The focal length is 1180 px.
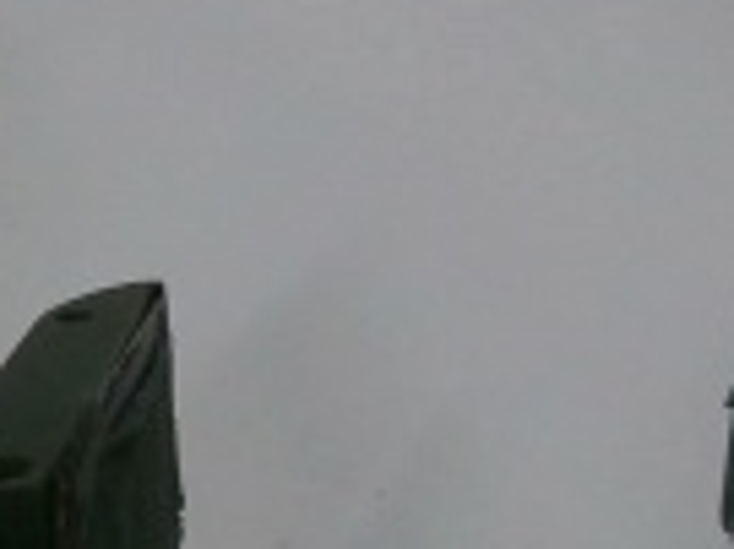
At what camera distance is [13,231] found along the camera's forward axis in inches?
7.51

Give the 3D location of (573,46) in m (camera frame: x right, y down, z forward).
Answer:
(0.038, -0.042, 0.224)

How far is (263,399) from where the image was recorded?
0.597 feet

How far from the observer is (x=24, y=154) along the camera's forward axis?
0.197 metres

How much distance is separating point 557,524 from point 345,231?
0.195ft

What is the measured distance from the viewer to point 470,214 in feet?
0.667

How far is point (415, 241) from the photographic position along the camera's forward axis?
19.9 cm

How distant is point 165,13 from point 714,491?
12.5 cm

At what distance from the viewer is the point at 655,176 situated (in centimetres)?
21.2

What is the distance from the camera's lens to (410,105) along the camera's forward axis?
0.212m

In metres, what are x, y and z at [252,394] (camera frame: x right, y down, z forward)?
(-0.018, 0.019, 0.182)

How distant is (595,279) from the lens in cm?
20.0

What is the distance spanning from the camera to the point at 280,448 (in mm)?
178

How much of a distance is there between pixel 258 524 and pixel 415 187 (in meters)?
0.065

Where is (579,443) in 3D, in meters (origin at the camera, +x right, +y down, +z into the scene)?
(0.034, 0.027, 0.185)

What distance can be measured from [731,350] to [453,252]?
1.94 inches

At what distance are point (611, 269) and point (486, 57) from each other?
4.7 cm

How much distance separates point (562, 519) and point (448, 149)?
0.068 m
